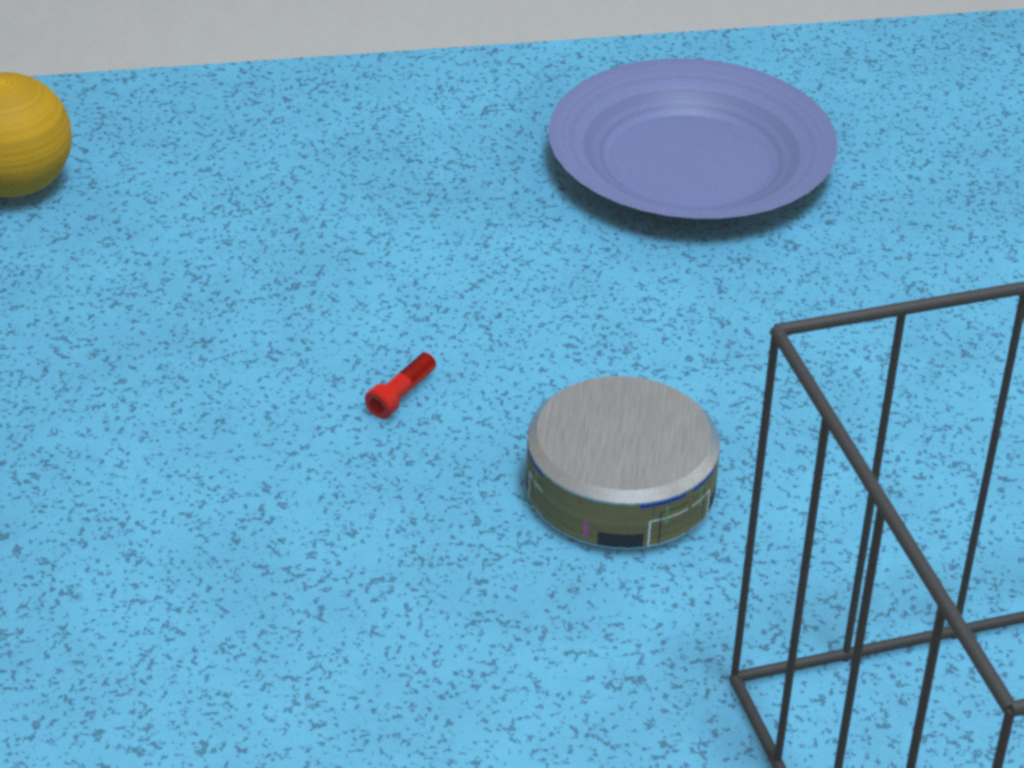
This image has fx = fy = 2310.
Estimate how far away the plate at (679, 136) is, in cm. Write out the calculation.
Real size ~ 15.2 cm
Endpoints: (549, 126), (836, 150)
Apparent size = sqrt((836 - 549)**2 + (150 - 126)**2) = 288 px
Distance = focal length * real size / apparent size = 2310 * 15.2 / 288 = 121.9 cm
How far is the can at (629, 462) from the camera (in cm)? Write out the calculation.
Real size ~ 8.3 cm
Endpoints: (527, 459), (717, 466)
Apparent size = sqrt((717 - 527)**2 + (466 - 459)**2) = 190 px
Distance = focal length * real size / apparent size = 2310 * 8.3 / 190 = 100.9 cm
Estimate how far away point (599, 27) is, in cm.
300.7
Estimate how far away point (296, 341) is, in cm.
111.4
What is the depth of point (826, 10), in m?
3.053
